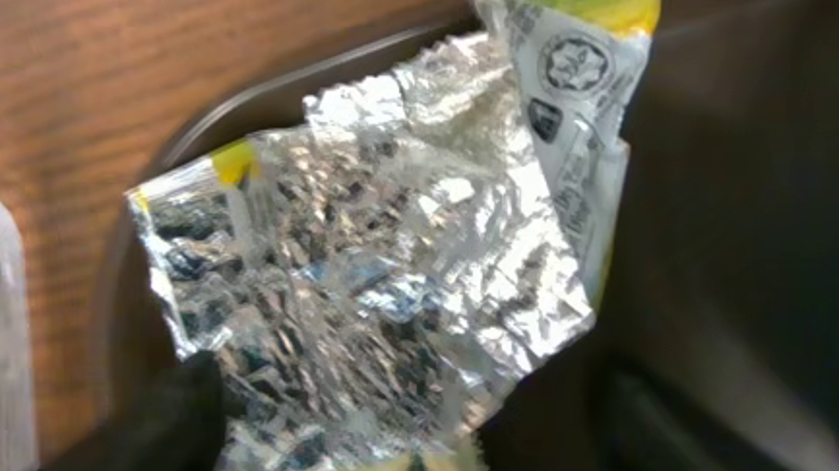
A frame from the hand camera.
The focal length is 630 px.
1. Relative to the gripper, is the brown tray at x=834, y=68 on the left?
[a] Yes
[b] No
b
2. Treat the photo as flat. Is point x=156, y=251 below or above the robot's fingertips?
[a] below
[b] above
b
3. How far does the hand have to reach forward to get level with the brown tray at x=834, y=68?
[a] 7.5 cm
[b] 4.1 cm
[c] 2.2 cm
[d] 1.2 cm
b
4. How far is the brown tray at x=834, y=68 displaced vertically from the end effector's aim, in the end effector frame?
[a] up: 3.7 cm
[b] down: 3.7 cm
a
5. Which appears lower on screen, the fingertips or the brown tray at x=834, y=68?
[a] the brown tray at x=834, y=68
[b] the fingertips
b
